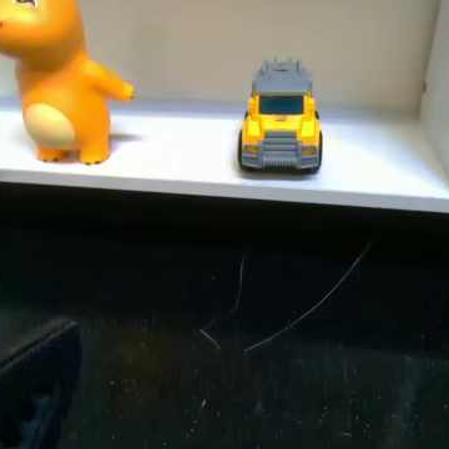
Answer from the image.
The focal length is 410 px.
Turning the picture 90 degrees clockwise into portrait, which half would hold the orange toy at <56, 75>, the top or bottom?
top
If the truck at <281, 119> were pushed straight away from the orange toy at <56, 75>, which way would it move from the camera's view, left or right?
right
